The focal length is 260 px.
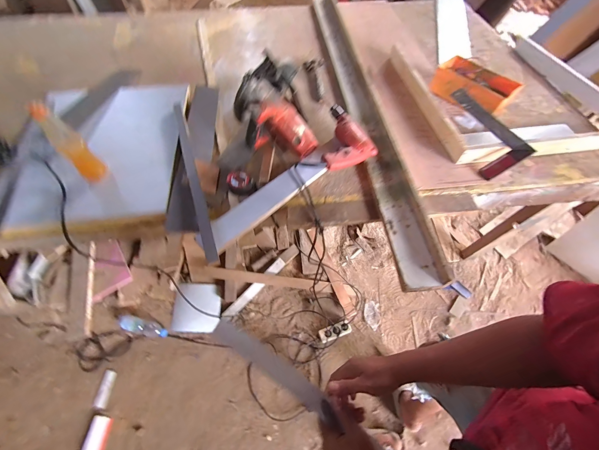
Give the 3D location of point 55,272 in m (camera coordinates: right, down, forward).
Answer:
(-1.178, 0.232, 1.275)

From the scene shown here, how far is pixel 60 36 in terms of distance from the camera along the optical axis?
1.088m

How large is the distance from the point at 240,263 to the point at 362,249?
0.667 metres

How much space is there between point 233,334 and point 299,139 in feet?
3.434

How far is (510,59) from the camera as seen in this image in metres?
1.006

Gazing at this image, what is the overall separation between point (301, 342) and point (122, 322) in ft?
2.806

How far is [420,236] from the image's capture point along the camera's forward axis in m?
0.615

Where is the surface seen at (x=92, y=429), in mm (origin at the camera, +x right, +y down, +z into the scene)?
(-867, 859, 1109)

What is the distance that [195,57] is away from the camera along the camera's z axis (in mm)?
1051

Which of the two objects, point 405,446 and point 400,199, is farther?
point 405,446

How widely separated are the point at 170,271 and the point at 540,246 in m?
2.021

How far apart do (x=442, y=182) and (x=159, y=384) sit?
1447 millimetres

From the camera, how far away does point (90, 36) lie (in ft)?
3.668

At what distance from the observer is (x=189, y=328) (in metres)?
1.317

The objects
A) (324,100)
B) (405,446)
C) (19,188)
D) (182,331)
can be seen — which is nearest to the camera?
(19,188)

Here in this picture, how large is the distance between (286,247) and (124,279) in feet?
2.744

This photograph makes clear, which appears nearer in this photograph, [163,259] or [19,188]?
[19,188]

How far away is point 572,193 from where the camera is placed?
0.763 metres

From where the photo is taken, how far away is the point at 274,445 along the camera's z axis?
110.5 centimetres

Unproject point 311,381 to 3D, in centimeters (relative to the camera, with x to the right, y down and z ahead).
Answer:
(5.8, 72.4, 121.4)

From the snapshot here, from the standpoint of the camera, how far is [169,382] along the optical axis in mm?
1236

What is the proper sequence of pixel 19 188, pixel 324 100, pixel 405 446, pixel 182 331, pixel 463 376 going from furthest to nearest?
pixel 182 331, pixel 405 446, pixel 324 100, pixel 19 188, pixel 463 376

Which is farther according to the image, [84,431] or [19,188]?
[84,431]
